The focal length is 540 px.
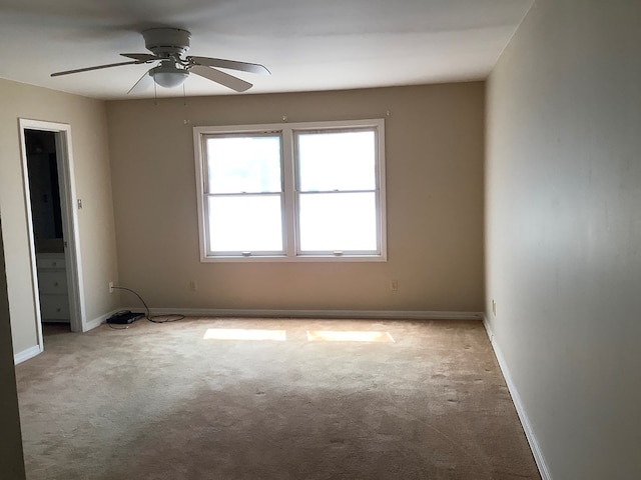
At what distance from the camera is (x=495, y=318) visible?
15.4ft

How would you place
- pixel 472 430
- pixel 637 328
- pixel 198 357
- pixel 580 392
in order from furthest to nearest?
pixel 198 357, pixel 472 430, pixel 580 392, pixel 637 328

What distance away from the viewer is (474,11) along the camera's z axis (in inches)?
123

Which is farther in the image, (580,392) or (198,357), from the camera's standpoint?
(198,357)

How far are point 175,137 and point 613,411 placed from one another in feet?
17.3

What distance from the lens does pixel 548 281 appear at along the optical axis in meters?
2.57

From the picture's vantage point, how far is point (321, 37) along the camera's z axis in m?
3.58

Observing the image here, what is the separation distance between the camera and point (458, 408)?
3.46 meters

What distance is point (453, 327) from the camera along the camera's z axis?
17.5 feet

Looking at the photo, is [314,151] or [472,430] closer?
[472,430]

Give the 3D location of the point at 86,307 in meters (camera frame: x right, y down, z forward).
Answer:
(-2.47, 0.72, 5.66)

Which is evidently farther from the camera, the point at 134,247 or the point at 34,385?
the point at 134,247

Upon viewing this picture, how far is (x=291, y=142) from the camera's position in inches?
227

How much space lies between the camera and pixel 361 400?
362 cm

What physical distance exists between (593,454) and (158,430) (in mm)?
2450

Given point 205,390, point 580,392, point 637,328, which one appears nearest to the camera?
point 637,328

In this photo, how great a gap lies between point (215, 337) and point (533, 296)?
3.21 metres

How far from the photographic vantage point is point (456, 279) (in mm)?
5629

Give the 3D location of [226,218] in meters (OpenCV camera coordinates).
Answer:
(-1.06, -0.24, 6.07)

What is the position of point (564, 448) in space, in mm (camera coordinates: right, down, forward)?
(1028, 880, 2256)

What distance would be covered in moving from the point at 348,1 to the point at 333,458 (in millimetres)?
2466

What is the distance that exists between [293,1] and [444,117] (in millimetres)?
2992

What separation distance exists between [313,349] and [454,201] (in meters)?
2.15
